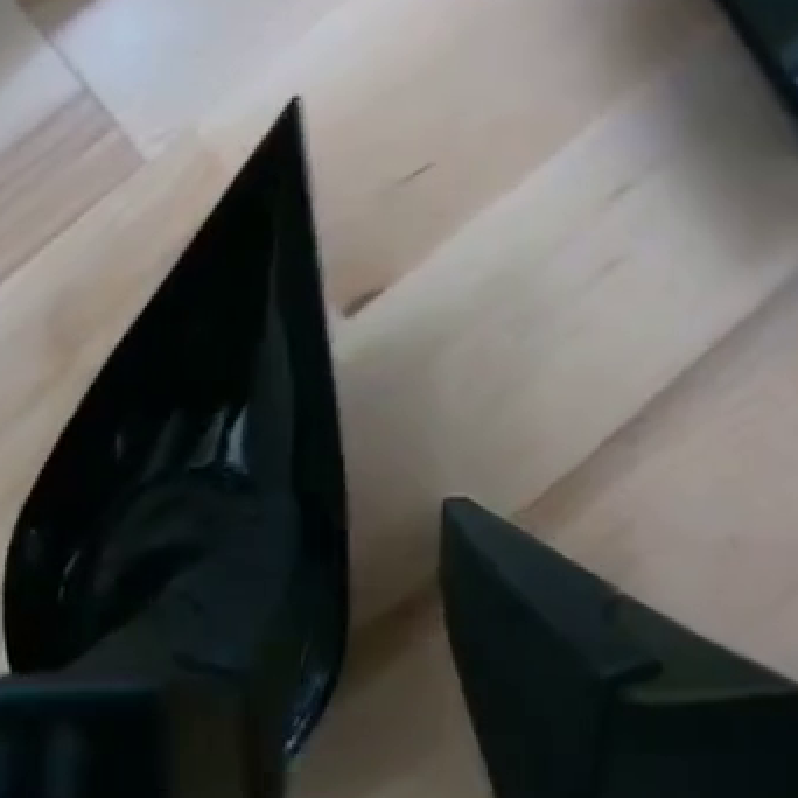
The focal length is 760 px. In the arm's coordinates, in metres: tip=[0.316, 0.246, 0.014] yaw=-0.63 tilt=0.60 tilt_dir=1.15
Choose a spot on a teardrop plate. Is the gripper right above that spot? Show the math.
Teardrop plate: at (199, 495)
Going straight down, the gripper lands at: (377, 528)
Error right in the picture ≈ -0.023 m
Error up in the picture ≈ 0.004 m
Picture right, in the arm's axes = (cos(yaw), sin(yaw)) = (cos(-0.63), sin(-0.63)) = (0.808, -0.589)
Picture up, in the arm's axes = (-sin(yaw), cos(yaw)) = (0.589, 0.808)
Move = error right · picture right + error up · picture up = -0.023 · (0.808, -0.589) + 0.004 · (0.589, 0.808) = (-0.016, 0.017) m
Target = tip + move = (0.316, 0.246) + (-0.016, 0.017) = (0.300, 0.263) m
Length of the move = √((-0.016)² + 0.017²) = 0.023 m
Lined up (within 0.02 m)? 0.023 ≥ 0.02, so no
